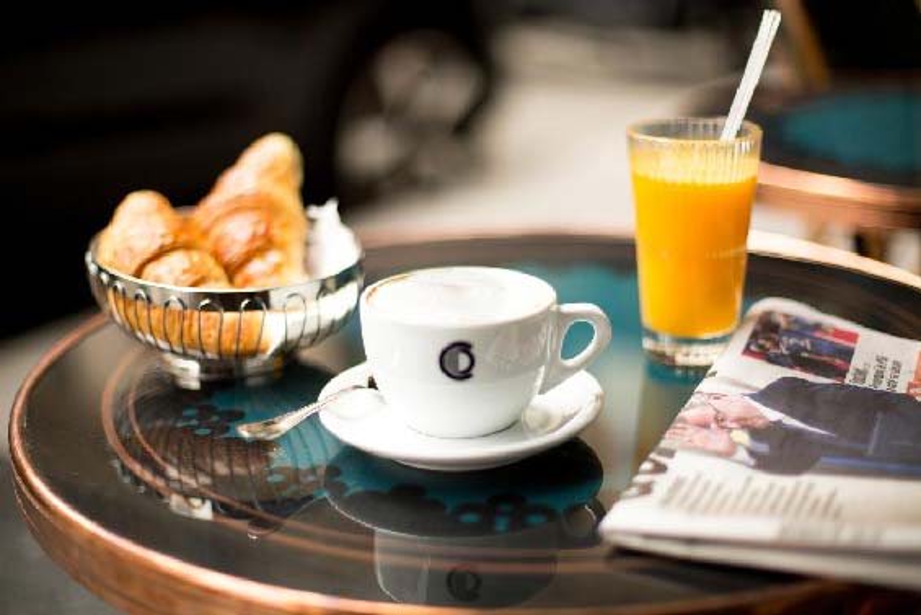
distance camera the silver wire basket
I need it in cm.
about 98.6 cm
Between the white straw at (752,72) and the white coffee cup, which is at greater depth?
the white straw
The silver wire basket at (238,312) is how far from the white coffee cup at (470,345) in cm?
about 18.2 cm
